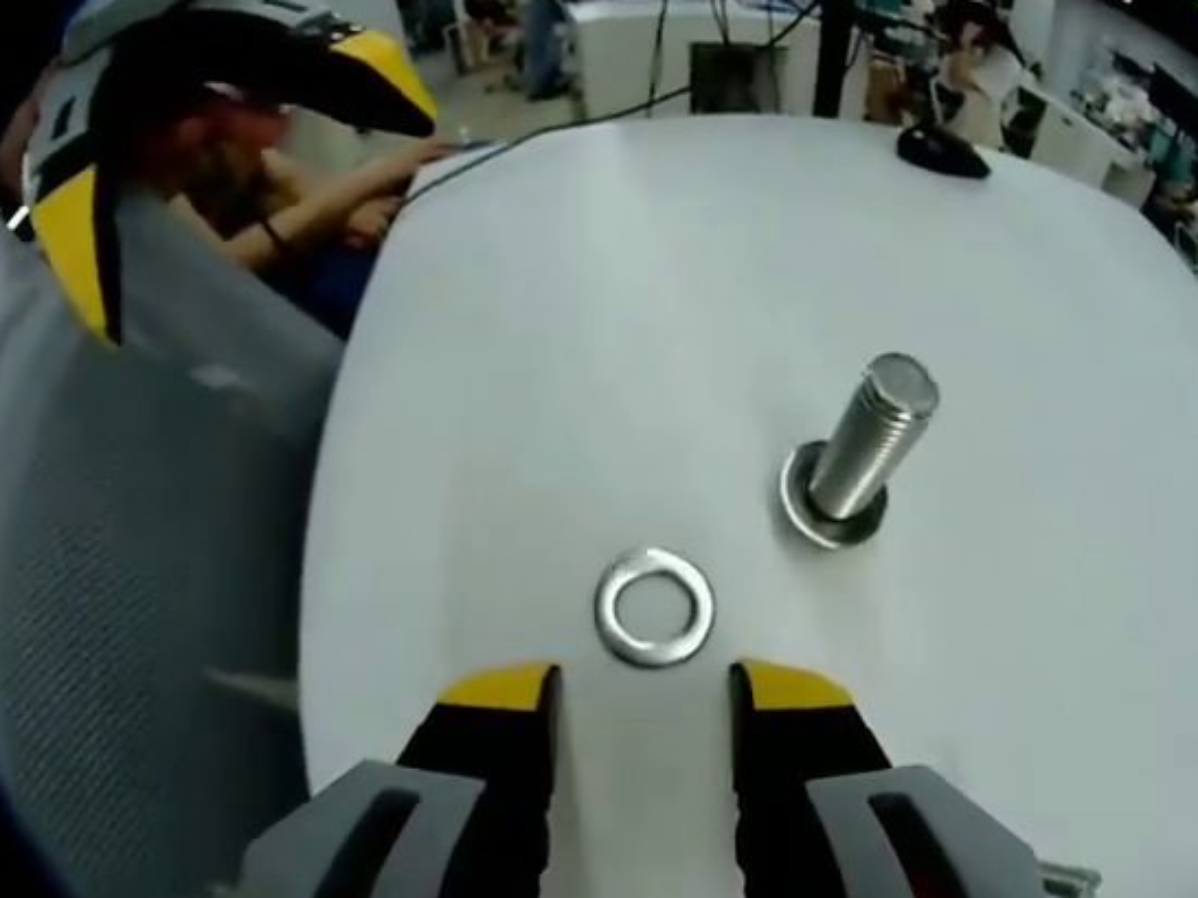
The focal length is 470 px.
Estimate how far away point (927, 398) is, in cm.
8.5
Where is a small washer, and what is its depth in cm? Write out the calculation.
Pixel: (643, 563)
Edges: (595, 608), (711, 608)
Span in pixels = 711 - 595 = 116 px
True span ≈ 3.5 cm
Distance from the camera = focal length · true span / span in pixels = 470 · 3.5 / 116 = 14.2 cm
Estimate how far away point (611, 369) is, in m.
0.183
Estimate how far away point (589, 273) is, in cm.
21.6
